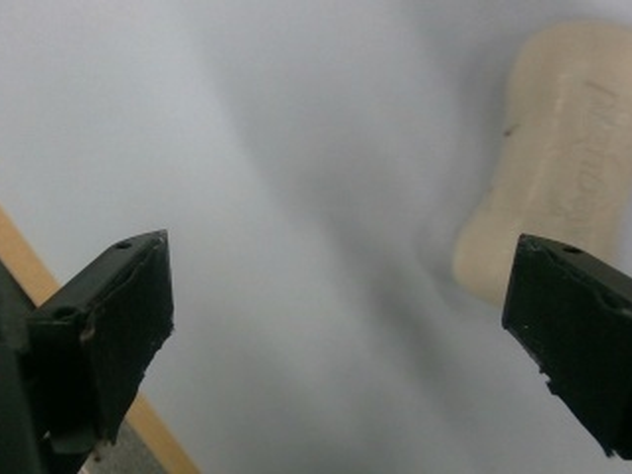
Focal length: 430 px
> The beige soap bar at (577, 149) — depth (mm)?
130 millimeters.
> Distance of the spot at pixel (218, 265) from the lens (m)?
Maybe 0.176 meters.
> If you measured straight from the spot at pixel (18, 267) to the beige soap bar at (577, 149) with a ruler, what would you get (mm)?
It comes to 218 millimeters.
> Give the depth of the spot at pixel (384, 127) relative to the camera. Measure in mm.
Its depth is about 162 millimeters.
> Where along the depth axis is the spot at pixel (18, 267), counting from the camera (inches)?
Somewhere near 7.1 inches.
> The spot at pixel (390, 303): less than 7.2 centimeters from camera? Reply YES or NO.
NO
